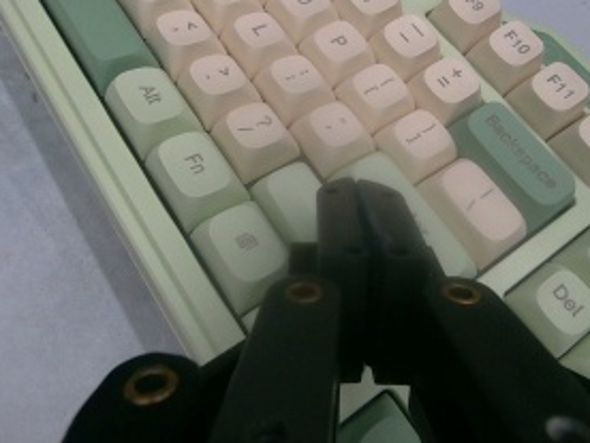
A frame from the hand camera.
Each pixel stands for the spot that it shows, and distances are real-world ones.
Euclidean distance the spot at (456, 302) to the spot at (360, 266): 1.7 centimetres
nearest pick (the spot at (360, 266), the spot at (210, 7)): the spot at (360, 266)
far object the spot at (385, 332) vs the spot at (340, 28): the spot at (340, 28)
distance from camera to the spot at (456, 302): 6.9 centimetres
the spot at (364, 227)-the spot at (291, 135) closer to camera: the spot at (364, 227)
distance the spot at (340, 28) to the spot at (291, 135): 4.1 centimetres
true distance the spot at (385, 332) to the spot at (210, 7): 10.8 centimetres
